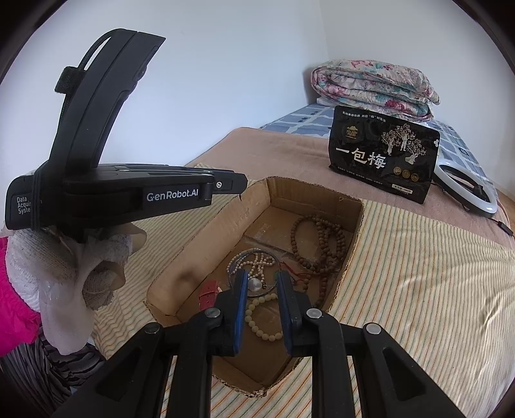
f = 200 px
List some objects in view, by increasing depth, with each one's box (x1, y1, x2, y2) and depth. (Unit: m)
pearl bead necklace: [245, 293, 283, 342], 0.219 m
brown wooden bead necklace: [291, 215, 345, 307], 0.239 m
pearl bead necklace: [226, 248, 275, 290], 0.271 m
black snack bag: [329, 106, 440, 204], 0.314 m
cardboard box: [147, 177, 363, 396], 0.335 m
folded floral quilt: [311, 60, 440, 122], 0.651 m

